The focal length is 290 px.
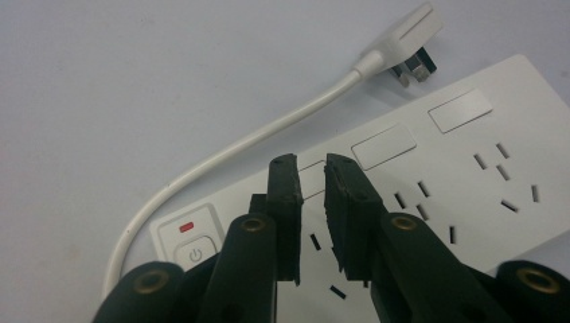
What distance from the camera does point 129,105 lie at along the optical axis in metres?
0.188

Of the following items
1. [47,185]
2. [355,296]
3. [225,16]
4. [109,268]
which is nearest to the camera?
[355,296]

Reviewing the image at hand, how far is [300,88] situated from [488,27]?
128 mm

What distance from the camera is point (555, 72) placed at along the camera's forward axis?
17.5cm

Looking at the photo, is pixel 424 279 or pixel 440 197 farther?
pixel 440 197

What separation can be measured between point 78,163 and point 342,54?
0.179 metres

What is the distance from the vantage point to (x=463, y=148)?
0.140 m

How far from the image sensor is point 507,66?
15.0 centimetres

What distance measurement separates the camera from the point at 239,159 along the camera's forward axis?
0.567 feet

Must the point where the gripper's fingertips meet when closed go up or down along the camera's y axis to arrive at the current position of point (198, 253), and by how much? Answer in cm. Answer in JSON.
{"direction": "down", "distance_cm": 3.3}

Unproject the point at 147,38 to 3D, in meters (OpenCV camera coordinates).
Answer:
(-0.095, -0.086, 0.202)

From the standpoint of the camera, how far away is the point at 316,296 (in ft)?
0.416

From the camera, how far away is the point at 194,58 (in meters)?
0.195

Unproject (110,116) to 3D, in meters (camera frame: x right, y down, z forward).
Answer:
(-0.111, -0.029, 0.187)

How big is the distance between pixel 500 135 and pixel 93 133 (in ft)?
0.756

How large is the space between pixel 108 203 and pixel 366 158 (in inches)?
5.84

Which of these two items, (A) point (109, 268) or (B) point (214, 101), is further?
(B) point (214, 101)

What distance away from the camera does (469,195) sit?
13.4 cm

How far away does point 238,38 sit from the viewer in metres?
0.197

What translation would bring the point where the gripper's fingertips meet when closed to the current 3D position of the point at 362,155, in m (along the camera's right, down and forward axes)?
(0.029, -0.011, 0.030)

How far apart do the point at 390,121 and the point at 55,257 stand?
198 mm

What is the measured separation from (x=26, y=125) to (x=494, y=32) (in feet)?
1.011

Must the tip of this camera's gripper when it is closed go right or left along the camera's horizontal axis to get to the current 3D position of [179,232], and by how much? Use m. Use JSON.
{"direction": "left", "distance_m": 0.058}

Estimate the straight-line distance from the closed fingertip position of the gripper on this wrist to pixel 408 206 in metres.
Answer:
0.055

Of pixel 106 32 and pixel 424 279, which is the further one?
pixel 106 32

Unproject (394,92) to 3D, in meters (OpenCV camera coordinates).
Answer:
(0.068, -0.043, 0.178)

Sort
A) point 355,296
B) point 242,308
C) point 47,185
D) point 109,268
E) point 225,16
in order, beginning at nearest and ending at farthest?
point 242,308 → point 355,296 → point 109,268 → point 47,185 → point 225,16
